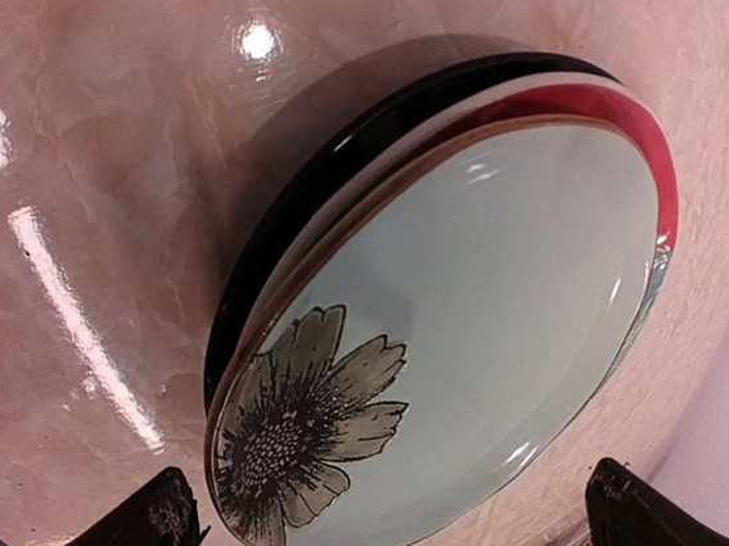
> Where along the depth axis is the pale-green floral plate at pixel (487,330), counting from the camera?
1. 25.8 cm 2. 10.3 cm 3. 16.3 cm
3. 16.3 cm
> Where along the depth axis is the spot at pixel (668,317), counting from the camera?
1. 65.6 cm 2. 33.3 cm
2. 33.3 cm
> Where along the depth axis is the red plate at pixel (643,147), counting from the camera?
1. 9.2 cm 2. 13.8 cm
2. 13.8 cm
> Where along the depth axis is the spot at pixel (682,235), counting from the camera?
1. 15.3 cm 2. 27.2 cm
2. 27.2 cm
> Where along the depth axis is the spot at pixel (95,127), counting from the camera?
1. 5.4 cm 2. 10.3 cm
2. 10.3 cm
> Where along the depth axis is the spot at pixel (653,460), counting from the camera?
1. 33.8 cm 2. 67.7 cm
2. 67.7 cm
